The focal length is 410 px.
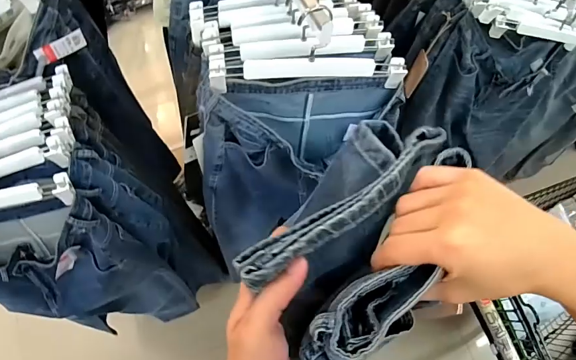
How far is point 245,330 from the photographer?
258 mm

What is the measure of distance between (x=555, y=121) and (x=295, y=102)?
114.7 cm

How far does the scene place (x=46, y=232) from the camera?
24.25 inches

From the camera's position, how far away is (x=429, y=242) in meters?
0.228

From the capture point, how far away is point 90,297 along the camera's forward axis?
2.363ft

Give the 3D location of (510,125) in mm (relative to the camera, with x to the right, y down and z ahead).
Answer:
(659, -175, 1074)

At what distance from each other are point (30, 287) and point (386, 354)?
1.441 meters

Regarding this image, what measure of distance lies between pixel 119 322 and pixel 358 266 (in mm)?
1537

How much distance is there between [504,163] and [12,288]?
177.8 cm

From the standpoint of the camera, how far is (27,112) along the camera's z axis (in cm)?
55.6

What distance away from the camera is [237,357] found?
0.268 metres

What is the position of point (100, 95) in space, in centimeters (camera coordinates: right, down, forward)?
(-36.4, -17.0, 72.1)

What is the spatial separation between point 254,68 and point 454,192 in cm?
42.9

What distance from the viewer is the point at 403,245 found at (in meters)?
0.245

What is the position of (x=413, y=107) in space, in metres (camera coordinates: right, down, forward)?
(0.334, -0.199, 1.041)

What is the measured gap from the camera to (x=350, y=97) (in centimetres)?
67.6

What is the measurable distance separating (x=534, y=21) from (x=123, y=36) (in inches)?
92.34

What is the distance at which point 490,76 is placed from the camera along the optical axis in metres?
0.946
